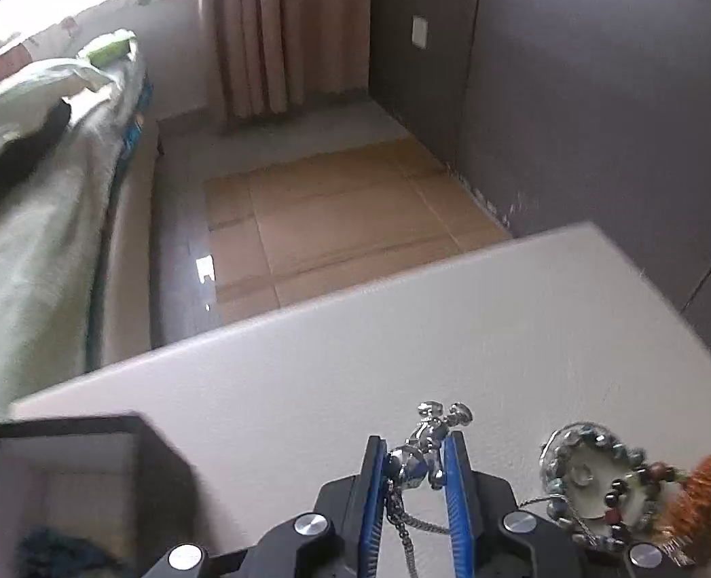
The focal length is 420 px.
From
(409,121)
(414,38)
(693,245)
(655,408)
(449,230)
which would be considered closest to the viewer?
(655,408)

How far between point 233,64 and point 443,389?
4.640ft

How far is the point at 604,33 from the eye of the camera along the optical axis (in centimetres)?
51.3

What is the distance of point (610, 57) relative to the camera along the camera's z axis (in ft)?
1.716

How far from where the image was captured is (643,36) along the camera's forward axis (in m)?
0.441

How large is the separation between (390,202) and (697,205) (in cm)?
74.8

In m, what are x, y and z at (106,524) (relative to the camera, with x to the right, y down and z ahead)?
(-0.116, 0.098, 0.140)

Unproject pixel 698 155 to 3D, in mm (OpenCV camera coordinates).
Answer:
(477, -214, 427)

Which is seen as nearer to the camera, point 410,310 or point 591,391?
point 591,391

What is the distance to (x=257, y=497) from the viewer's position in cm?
16.8

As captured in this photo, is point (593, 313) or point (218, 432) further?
point (593, 313)

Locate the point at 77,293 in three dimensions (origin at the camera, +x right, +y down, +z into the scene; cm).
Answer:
(-31.5, -0.5, 39.5)

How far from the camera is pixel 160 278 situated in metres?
0.935

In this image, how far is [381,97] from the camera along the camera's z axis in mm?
1492

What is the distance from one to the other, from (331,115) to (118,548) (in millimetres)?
1552

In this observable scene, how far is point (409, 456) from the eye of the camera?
11.3 centimetres

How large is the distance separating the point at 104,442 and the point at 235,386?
0.079 metres

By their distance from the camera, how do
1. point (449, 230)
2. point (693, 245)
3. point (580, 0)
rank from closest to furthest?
1. point (693, 245)
2. point (580, 0)
3. point (449, 230)

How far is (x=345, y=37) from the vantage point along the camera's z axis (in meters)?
1.335

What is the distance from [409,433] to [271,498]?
0.072 m

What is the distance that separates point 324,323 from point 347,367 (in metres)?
0.032

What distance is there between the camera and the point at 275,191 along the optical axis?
1145 millimetres

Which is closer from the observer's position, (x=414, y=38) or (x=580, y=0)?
(x=580, y=0)
